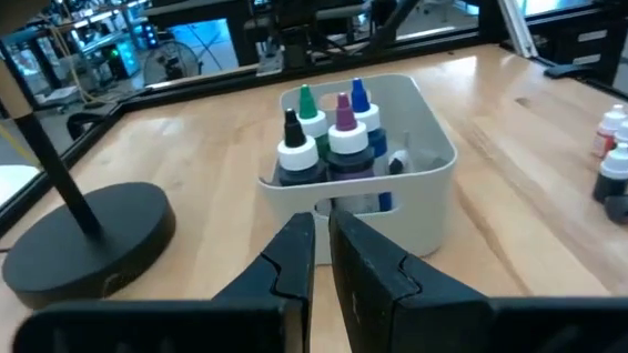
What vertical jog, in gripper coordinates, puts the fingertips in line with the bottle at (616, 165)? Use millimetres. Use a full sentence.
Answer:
In the tool frame, the vertical correction needed to align with the bottle at (616, 165) is 40 mm down.
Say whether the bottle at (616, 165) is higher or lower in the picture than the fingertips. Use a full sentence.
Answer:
In the picture, the bottle at (616, 165) appears higher than the fingertips.
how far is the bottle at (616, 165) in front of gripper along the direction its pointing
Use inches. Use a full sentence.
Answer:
Along where the gripper points, the separation between its tips and the bottle at (616, 165) is 5.8 in.
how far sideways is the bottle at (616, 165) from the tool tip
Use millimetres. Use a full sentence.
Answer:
Compared with the fingertips, the bottle at (616, 165) sits off to the side by 233 mm right.
